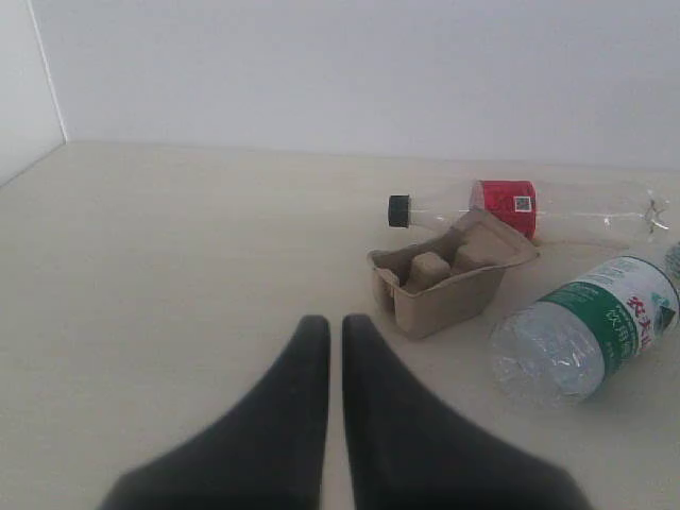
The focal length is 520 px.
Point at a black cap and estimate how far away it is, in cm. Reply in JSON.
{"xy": [398, 210], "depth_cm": 50.5}
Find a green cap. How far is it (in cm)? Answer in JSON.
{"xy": [674, 259], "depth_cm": 47.6}
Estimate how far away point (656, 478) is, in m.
0.30
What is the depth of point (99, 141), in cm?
73.1
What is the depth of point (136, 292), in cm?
44.6
